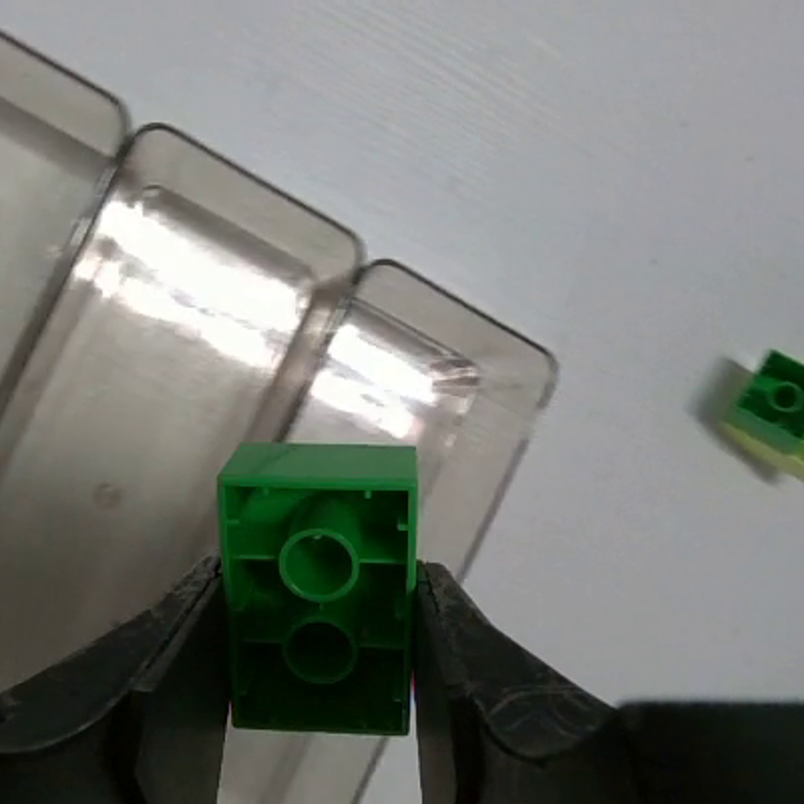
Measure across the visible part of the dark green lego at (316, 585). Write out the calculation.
Real size: about 5.0 cm
Opposite edges: (314, 731), (318, 444)
Size in the image = sqrt((318 - 314)^2 + (731 - 444)^2) = 287 px
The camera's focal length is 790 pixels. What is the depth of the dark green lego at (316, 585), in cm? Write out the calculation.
Depth = focal length * real size / size in the image = 790 * 5.0 / 287 = 13.8 cm
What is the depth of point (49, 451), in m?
0.288
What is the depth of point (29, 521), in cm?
28.9
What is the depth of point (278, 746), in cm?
32.2
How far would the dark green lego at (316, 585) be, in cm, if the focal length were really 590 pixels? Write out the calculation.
Depth = focal length * real size / size in the image = 590 * 5.0 / 287 = 10.3 cm
